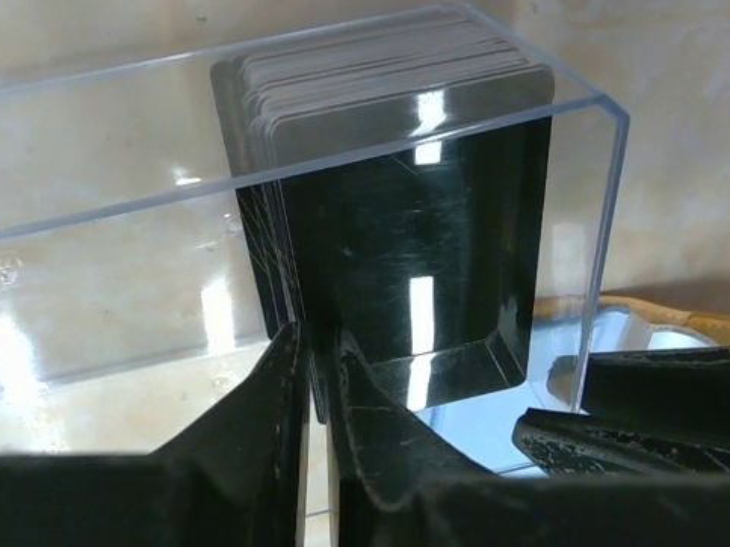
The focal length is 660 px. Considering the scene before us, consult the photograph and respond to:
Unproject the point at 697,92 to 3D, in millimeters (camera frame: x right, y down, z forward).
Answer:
(91, -50, 184)

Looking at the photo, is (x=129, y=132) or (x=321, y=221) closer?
(x=321, y=221)

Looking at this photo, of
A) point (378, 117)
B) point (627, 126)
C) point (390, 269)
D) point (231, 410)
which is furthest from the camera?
point (627, 126)

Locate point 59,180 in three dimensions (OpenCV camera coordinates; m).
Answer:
(-0.075, -0.023, 0.154)

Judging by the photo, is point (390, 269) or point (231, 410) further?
point (390, 269)

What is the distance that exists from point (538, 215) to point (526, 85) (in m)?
0.031

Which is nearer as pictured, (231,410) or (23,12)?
(231,410)

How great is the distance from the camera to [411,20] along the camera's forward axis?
5.85 inches

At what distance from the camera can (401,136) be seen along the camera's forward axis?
12.1cm

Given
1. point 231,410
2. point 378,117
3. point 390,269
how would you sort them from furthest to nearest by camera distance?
point 390,269 → point 378,117 → point 231,410

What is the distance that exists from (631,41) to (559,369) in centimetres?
8.5

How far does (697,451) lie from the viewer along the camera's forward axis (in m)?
0.117

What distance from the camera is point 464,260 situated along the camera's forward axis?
0.476ft

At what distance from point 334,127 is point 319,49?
31 millimetres

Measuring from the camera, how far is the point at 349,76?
0.423 ft

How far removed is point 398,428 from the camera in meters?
0.091

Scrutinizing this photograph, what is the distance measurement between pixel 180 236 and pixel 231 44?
0.053 m

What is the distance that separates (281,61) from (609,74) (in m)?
0.089

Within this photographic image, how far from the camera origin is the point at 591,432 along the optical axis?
0.135 m

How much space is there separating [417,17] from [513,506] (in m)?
0.137

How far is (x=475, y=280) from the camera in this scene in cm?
14.9

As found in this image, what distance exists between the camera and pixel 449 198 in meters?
0.135

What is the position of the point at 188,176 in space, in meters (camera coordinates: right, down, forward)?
(-0.045, -0.025, 0.161)
